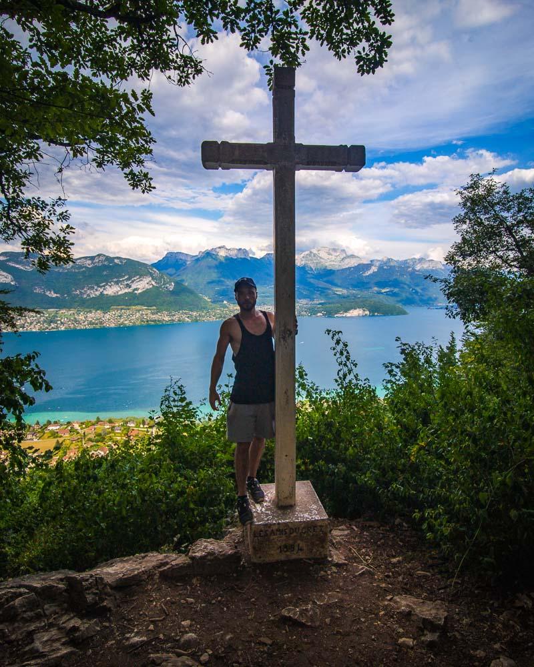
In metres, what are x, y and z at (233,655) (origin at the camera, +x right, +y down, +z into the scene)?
(-0.20, 2.00, 2.42)

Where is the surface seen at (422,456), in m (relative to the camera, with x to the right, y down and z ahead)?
(1.49, 1.18, 3.73)

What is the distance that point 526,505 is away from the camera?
258 centimetres

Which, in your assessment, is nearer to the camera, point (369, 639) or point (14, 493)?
point (369, 639)

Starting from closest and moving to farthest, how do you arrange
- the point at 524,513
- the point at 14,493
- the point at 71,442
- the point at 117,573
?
the point at 524,513, the point at 117,573, the point at 14,493, the point at 71,442

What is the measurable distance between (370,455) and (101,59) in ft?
17.0

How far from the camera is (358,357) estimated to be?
7050 cm

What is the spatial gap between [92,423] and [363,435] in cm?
3010

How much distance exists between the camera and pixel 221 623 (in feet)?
8.89

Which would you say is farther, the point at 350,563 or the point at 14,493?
the point at 14,493

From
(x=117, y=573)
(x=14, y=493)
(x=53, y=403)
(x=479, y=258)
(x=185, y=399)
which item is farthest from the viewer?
(x=53, y=403)

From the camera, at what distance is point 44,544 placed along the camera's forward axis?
4.41m

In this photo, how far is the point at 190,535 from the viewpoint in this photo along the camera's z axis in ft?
13.6

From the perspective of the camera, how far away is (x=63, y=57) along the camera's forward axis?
11.3ft

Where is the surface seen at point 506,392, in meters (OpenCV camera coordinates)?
(1.75, 0.43, 2.85)

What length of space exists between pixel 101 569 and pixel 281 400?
2.05 metres

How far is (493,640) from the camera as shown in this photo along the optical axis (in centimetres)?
241

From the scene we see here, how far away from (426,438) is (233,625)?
2.12 meters

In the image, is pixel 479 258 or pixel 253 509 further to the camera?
pixel 479 258

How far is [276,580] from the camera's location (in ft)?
10.4

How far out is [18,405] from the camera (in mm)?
2873

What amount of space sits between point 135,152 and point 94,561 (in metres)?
4.68

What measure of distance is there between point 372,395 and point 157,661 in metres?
4.35
